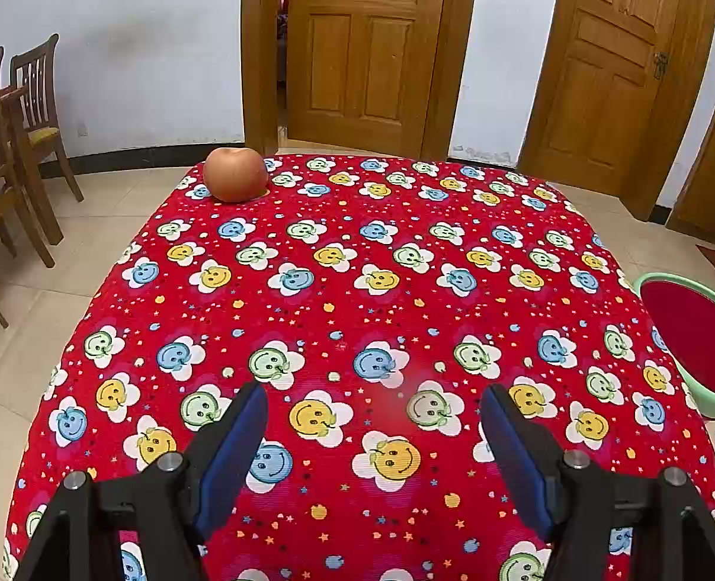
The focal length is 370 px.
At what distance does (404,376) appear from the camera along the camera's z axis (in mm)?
239

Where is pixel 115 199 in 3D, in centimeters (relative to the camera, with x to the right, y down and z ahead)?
(-122.0, -45.1, 149.2)

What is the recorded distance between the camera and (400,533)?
162mm

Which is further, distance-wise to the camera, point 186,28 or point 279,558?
point 186,28

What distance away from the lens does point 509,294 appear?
0.996 ft

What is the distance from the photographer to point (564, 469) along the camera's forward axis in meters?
0.064

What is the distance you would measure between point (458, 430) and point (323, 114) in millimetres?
1915

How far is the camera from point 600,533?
1.72 inches

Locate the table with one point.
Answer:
[371, 315]

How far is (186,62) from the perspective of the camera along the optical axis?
1.331m

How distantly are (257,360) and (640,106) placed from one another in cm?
230.7

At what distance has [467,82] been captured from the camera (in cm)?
134.1

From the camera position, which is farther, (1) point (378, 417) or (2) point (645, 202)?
(2) point (645, 202)

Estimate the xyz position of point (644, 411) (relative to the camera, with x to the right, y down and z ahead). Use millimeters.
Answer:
(228, 98, 213)

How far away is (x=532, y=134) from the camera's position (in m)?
1.470

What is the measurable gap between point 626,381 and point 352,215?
0.315 metres

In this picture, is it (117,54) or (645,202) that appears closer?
(117,54)

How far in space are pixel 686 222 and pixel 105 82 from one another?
3.531 meters
